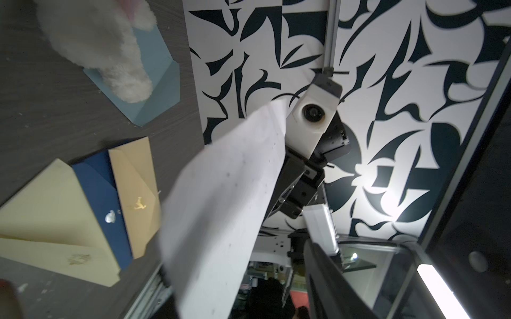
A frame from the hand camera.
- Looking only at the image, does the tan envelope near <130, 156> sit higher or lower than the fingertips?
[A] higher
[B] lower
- [A]
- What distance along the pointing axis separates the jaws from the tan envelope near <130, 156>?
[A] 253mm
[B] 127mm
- [A]
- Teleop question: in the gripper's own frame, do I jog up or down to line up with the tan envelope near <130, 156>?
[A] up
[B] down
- [B]
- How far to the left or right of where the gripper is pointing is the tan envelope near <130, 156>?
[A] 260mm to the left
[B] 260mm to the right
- [A]
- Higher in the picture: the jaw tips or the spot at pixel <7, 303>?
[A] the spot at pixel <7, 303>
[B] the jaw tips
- [B]
